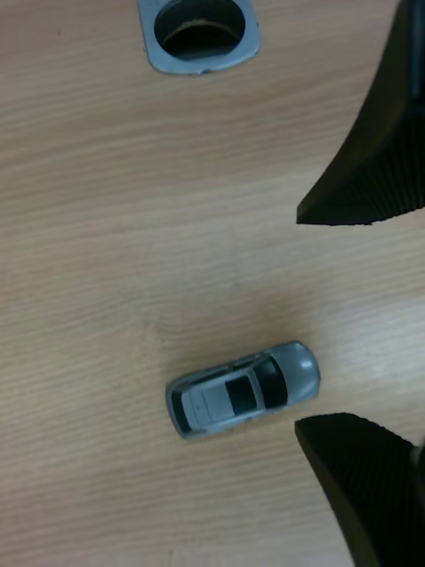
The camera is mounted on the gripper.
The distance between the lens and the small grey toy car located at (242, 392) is 139 millimeters.
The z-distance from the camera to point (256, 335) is 165 millimeters.
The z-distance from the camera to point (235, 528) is 147 millimeters.
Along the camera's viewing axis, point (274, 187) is 182 millimeters out.
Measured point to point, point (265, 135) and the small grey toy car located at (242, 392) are 136 millimeters apart.
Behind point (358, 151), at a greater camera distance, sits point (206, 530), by 75 millimeters.
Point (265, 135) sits 189 millimeters from the camera.
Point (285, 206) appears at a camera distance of 180 millimeters.
